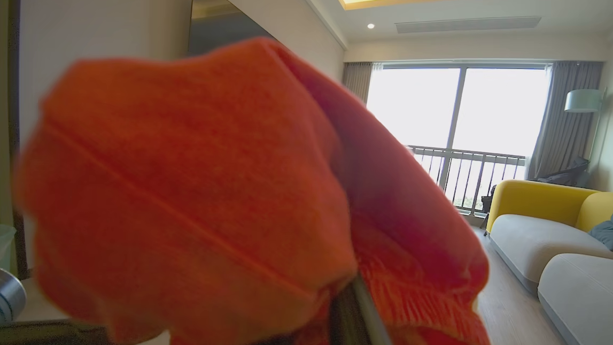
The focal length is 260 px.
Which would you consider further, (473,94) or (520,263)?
(473,94)

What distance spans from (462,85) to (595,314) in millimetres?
3157

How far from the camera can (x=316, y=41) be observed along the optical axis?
3.032m

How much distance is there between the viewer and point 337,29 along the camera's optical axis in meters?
3.402

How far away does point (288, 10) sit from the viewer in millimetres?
2479

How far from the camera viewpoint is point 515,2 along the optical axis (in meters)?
2.450

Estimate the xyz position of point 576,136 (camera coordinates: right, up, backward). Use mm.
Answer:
(2919, 395, -2734)

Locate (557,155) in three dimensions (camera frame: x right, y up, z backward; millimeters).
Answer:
(2779, 190, -2820)

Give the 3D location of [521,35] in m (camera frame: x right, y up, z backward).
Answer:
(2.443, 1.564, -2.913)

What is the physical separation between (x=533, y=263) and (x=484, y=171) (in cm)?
219.9

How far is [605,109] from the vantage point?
8.075ft

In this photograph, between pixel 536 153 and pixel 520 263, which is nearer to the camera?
pixel 520 263

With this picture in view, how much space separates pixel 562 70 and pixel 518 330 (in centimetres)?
313.4

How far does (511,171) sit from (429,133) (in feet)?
3.473

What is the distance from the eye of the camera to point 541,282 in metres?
1.264

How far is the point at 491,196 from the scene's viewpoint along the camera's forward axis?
273.1 cm

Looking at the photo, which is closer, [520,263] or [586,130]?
[520,263]

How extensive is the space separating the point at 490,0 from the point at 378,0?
3.494ft

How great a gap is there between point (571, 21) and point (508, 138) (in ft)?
4.293

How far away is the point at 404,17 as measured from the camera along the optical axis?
9.912ft

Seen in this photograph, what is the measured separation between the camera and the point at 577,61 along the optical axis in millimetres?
2733
